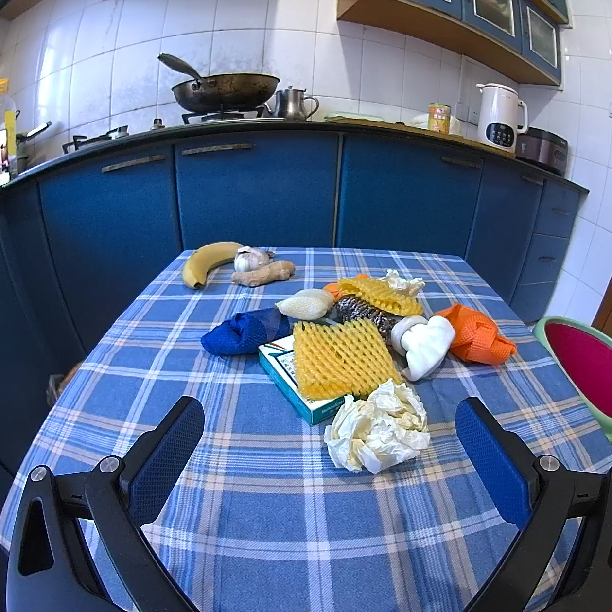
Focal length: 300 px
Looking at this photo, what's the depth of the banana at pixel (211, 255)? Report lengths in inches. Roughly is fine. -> 17in.
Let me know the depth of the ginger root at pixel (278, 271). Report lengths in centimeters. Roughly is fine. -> 42cm.
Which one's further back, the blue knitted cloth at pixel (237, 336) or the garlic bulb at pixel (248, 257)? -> The garlic bulb.
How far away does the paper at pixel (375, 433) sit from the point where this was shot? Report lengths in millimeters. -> 181mm.
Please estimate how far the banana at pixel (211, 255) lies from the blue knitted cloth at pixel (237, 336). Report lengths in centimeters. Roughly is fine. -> 23cm.
